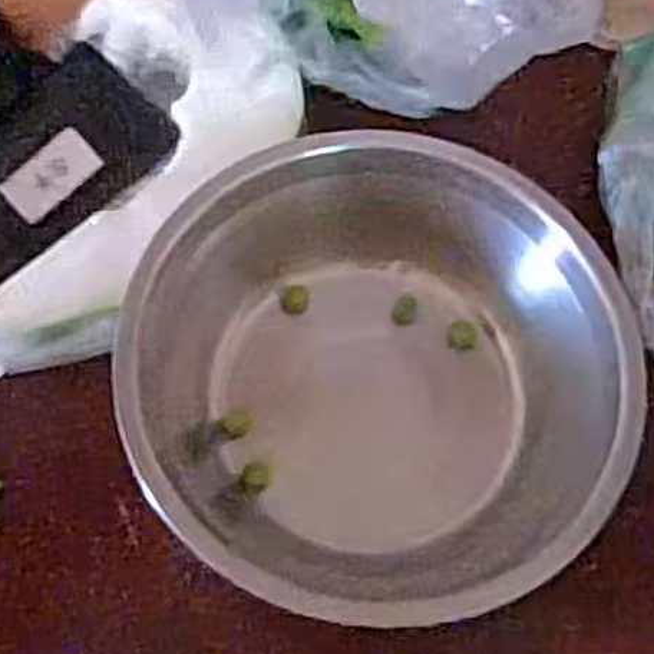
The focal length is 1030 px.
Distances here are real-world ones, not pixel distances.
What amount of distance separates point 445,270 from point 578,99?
0.118 meters

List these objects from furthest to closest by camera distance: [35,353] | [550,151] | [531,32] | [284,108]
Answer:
1. [550,151]
2. [284,108]
3. [35,353]
4. [531,32]

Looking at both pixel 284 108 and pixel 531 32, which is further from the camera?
pixel 284 108

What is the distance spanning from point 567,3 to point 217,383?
0.205 m

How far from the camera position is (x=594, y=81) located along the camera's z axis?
0.494 metres

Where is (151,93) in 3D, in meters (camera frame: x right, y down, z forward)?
(-0.087, -0.116, 0.505)

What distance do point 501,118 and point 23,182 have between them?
1.043ft

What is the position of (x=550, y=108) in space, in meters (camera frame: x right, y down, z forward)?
(0.107, -0.105, 0.503)

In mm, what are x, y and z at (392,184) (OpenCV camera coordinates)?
(28, -62, 446)

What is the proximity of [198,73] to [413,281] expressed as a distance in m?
0.136

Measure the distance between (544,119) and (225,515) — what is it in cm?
24.6

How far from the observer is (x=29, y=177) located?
0.243 meters

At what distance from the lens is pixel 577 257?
414 mm

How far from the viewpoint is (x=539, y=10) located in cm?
33.9

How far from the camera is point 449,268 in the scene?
0.451m

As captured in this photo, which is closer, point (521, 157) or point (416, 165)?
point (416, 165)

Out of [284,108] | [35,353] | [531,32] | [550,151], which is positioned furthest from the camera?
[550,151]

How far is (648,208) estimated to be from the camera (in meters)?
0.422

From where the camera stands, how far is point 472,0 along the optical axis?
1.132 ft

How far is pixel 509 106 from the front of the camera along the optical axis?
0.508 metres

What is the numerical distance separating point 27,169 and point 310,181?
0.714 feet

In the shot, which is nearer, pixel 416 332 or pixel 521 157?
pixel 416 332

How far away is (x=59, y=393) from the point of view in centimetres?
51.7
